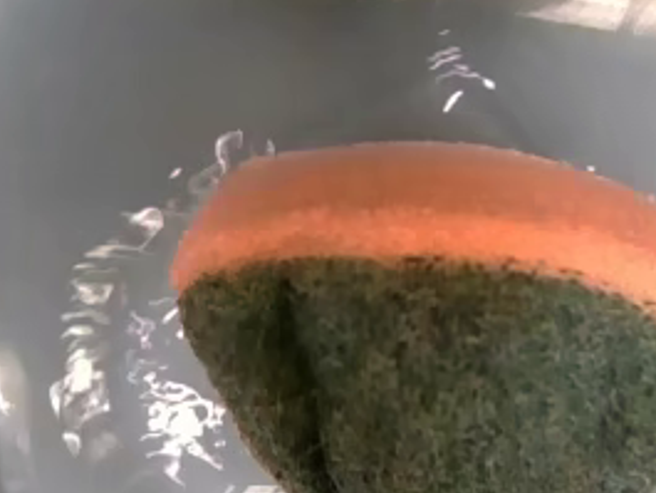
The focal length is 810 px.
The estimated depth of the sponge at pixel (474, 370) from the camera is 0.071 meters.
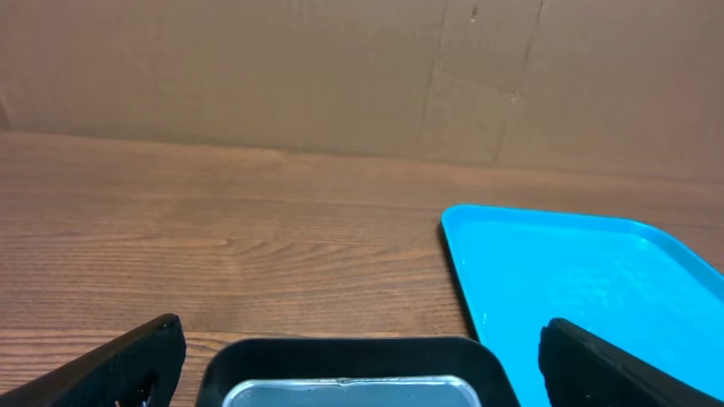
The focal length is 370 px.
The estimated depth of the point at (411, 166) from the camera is 0.601 meters.
